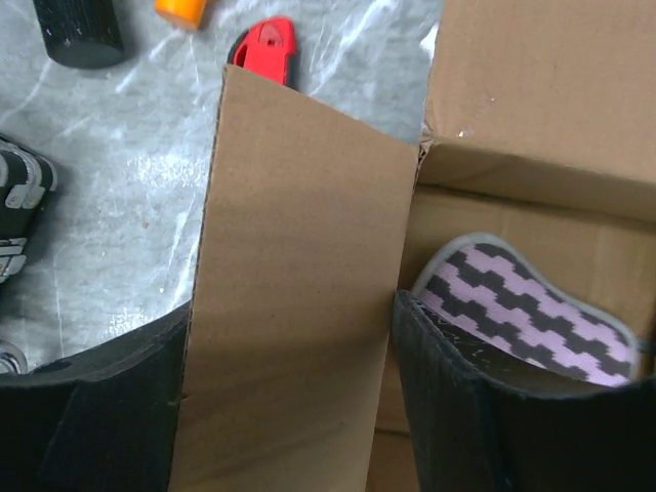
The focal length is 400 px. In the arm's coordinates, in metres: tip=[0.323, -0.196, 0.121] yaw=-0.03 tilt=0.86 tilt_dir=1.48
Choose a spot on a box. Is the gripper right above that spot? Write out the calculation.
Box: at (538, 153)
Where the gripper would land: (310, 296)
Offset right in the image ≈ 0.080 m
Offset up in the image ≈ 0.053 m
Image right, in the arm's axes = (cos(yaw), sin(yaw)) = (cos(-0.03), sin(-0.03)) = (1.000, -0.030)
Image up, in the arm's axes = (-sin(yaw), cos(yaw)) = (0.030, 1.000)
Move = offset right × image right + offset up × image up = 0.080 × (1.000, -0.030) + 0.053 × (0.030, 1.000) = (0.082, 0.051) m
New position = tip + move = (0.323, -0.196) + (0.082, 0.051) = (0.405, -0.145) m
Distance to move = √(0.082² + 0.051²) = 0.097 m
Lined up (within 0.02 m)? 0.097 ≥ 0.02, so no
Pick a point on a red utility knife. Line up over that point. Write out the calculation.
Red utility knife: at (264, 48)
Where the gripper would land: (310, 296)
Offset right in the image ≈ -0.026 m
Offset up in the image ≈ 0.128 m
Image right, in the arm's axes = (cos(yaw), sin(yaw)) = (cos(-0.03), sin(-0.03)) = (1.000, -0.030)
Image up, in the arm's axes = (-sin(yaw), cos(yaw)) = (0.030, 1.000)
Move = offset right × image right + offset up × image up = -0.026 × (1.000, -0.030) + 0.128 × (0.030, 1.000) = (-0.022, 0.129) m
New position = tip + move = (0.323, -0.196) + (-0.022, 0.129) = (0.301, -0.067) m
Distance to move = √((-0.022)² + 0.129²) = 0.131 m
Already lined up (within 0.02 m)? 0.131 ≥ 0.02, so no
